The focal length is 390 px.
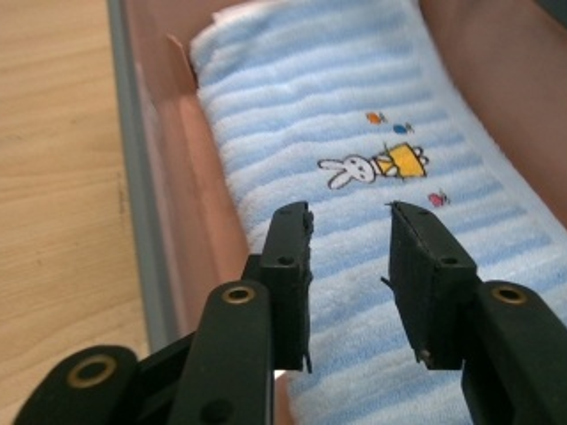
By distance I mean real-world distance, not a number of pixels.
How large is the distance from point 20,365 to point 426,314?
0.592 feet

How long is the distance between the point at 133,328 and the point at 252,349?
142 millimetres

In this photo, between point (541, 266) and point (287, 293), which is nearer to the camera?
point (287, 293)

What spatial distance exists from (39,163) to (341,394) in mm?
214

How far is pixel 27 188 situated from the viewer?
0.23 m

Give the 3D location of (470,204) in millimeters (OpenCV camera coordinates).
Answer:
(96, -4, 191)

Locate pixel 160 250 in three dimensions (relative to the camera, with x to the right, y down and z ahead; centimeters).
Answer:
(-3.4, 1.1, 10.9)

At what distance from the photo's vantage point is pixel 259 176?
7.57 inches

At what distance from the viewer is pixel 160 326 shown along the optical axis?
7.8cm

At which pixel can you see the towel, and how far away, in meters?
(360,133), 0.210 meters

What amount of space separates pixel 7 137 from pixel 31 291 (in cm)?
11.3

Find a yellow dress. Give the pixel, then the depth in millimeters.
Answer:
(406,162), 201 millimeters

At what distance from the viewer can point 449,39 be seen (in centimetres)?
23.7

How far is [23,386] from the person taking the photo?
6.72 inches

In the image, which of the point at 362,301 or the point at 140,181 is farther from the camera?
the point at 362,301

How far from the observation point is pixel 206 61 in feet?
0.78

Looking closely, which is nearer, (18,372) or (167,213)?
(167,213)

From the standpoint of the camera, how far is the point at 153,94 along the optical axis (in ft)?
0.55

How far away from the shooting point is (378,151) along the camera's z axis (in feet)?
0.67
